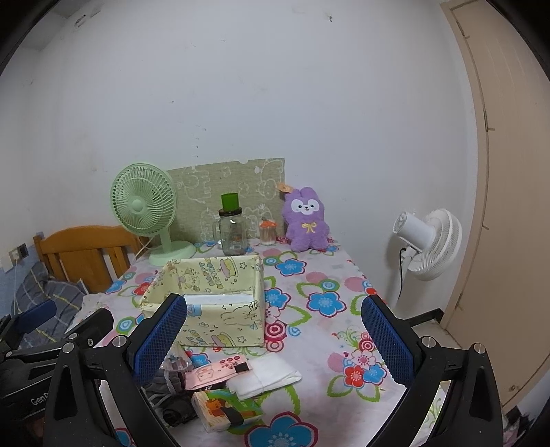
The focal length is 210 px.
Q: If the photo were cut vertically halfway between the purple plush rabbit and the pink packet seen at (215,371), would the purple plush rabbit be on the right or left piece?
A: right
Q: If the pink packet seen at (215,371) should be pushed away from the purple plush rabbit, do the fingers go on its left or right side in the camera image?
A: right
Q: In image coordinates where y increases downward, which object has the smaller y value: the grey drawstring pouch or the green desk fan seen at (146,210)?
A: the green desk fan
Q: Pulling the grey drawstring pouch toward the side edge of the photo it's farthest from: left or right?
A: right
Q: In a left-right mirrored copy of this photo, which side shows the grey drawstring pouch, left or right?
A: right
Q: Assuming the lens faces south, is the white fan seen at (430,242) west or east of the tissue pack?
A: west
